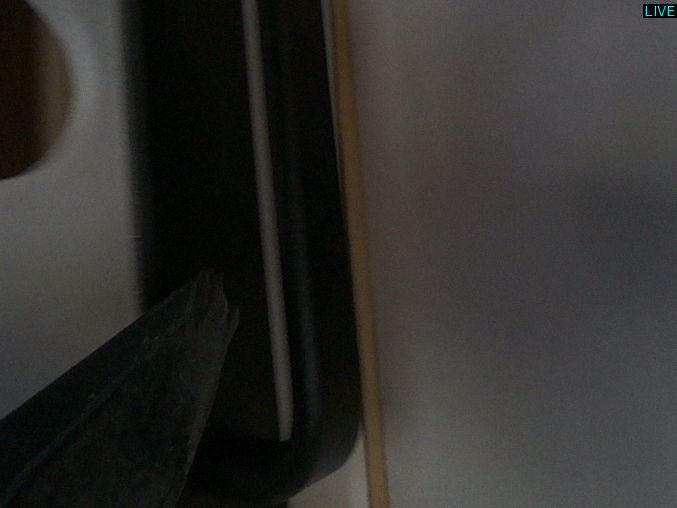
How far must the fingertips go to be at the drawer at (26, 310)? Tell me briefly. Estimated at 76 millimetres.
